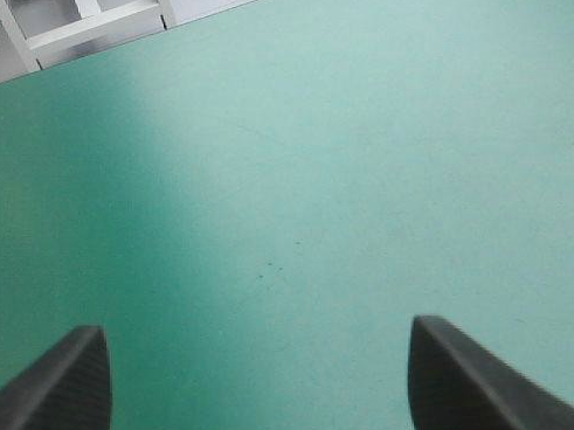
Q1. How much is the distance from the point at (269,21) to the point at (485,390) (cm)?
A1. 63.5 centimetres

Q2. how about the point at (269,21), is it farther than 50 centimetres from the camera
Write 1 for yes and 0 for no.
A2. 1

Q3. Which of the point at (140,401) and the point at (490,362) is the camera farther from?
A3. the point at (140,401)

Q4. Let me check the distance from the point at (490,362) to the point at (40,321). (Unit: cm)
A4. 40.1 centimetres

Q5. depth from camera for the point at (40,321)
(Unit: cm)
A5. 42.9 centimetres

